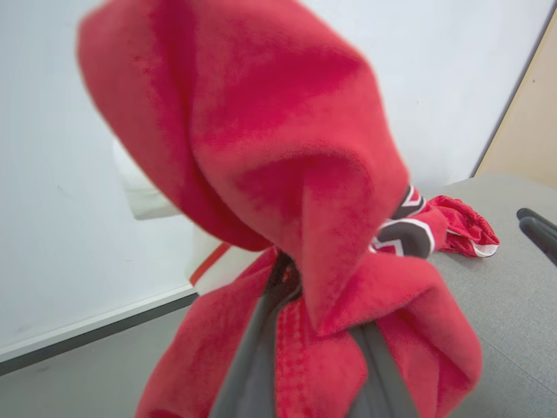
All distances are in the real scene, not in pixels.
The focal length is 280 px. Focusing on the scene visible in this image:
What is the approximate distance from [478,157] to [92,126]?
174.6 cm

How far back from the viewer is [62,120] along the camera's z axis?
0.445m

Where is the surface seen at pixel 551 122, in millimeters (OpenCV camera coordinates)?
(1286, -416, 1194)

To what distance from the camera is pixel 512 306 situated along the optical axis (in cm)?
41.4

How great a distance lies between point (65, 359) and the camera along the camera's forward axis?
0.610 m

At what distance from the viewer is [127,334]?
68.3 cm

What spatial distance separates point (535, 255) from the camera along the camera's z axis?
51.7 centimetres

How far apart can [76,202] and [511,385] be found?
747 millimetres

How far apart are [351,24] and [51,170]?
2.177 feet

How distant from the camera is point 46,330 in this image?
580mm

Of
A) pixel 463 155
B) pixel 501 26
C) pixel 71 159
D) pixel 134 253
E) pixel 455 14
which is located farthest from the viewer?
pixel 463 155

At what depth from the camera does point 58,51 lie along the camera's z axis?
0.405m

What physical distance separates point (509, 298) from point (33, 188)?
0.793m

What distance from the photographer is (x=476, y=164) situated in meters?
1.518

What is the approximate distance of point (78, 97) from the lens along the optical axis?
1.449 ft

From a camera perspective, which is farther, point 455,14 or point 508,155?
point 508,155

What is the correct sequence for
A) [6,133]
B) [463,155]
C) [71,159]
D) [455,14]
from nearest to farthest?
1. [6,133]
2. [71,159]
3. [455,14]
4. [463,155]

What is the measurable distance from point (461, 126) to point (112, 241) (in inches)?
53.27

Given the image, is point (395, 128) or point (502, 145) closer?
point (395, 128)

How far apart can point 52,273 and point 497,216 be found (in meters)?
0.974

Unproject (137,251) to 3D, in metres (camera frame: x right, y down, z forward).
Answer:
(-0.297, 0.090, 0.620)

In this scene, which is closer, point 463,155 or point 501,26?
point 501,26

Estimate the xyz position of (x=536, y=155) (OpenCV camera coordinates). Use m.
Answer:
(1.293, -0.271, 1.280)
